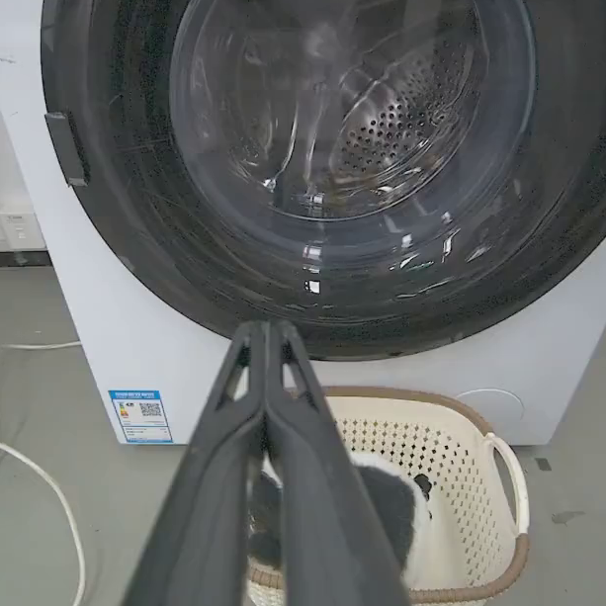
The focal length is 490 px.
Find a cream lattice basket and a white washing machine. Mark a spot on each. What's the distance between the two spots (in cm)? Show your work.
Cream lattice basket: at (412, 426), depth: about 60.4 cm
White washing machine: at (350, 149), depth: about 46.7 cm
Gap across the image: about 31.6 cm
Depth gap = 60.4 - 46.7 = 13.7 cm
Total distance = sqrt(gap across the image^2 + depth gap^2) = sqrt(31.6^2 + 13.7^2) = 34.4 cm
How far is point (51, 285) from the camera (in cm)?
111.7
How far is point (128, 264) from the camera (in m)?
0.471
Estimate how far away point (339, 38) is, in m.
0.410
